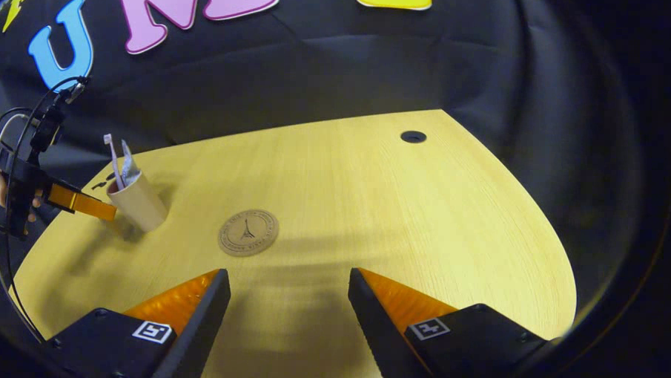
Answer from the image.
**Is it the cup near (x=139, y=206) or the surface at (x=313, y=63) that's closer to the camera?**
cup near (x=139, y=206)

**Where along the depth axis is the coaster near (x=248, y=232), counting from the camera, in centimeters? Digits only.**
31.3

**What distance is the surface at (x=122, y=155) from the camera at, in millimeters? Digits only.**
563

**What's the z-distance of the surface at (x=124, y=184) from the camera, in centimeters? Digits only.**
28.2

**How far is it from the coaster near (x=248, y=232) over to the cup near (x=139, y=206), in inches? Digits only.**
7.7

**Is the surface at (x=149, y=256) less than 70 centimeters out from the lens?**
yes

